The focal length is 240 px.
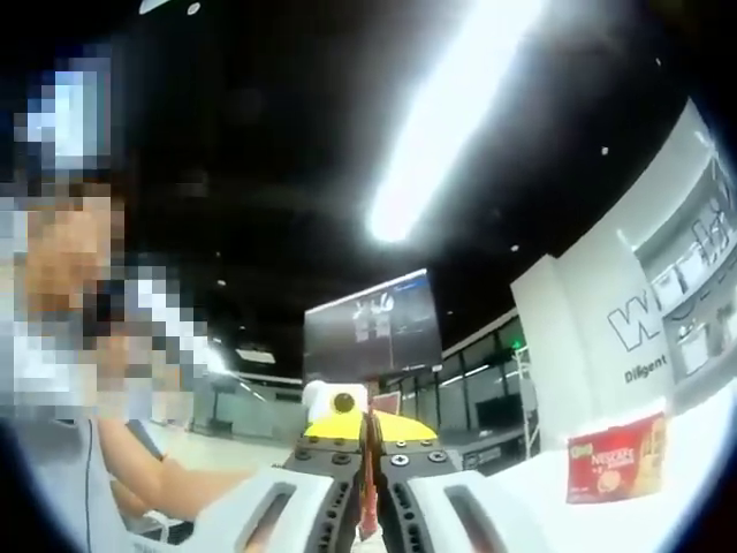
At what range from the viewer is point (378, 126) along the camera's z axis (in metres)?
1.429

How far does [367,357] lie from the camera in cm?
80.6

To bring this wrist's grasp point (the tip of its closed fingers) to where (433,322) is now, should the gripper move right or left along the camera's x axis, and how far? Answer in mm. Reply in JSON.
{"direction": "right", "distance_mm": 181}

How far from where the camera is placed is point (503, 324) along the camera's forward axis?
11.566 ft

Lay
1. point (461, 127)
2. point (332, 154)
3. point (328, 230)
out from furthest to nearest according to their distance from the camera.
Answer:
point (328, 230) → point (332, 154) → point (461, 127)

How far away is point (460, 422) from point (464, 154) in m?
4.302

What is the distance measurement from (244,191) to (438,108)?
171.3cm

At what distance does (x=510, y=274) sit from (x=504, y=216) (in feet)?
3.197

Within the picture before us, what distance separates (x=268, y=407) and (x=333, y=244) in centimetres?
411.3

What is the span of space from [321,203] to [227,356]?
458.5cm

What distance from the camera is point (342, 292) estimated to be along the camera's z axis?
305.0 centimetres

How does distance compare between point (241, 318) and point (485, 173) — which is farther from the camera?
point (241, 318)

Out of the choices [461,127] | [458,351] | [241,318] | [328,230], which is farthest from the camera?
[458,351]

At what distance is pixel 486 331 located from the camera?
380.5 cm

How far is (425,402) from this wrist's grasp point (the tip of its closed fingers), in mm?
5721

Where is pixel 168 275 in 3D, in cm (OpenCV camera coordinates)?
(-287.5, -32.0, 259.7)

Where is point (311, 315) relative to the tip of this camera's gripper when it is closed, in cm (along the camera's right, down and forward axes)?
(-26.9, 2.0, 92.9)

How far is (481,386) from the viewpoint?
12.170 ft

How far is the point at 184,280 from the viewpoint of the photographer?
2.717 meters

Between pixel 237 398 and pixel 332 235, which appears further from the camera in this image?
pixel 237 398

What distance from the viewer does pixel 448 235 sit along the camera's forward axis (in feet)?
7.445

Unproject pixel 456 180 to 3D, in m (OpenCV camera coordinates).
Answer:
(0.721, -0.980, 1.762)

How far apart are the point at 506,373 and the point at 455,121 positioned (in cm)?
350.9

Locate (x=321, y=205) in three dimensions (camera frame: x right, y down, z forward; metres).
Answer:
(-0.425, -0.823, 2.028)

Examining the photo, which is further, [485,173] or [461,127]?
[485,173]

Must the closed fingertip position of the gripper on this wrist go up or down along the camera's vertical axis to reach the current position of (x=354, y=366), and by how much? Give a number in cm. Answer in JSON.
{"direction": "down", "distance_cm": 18.4}

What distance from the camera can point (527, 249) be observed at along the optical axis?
229.5 centimetres
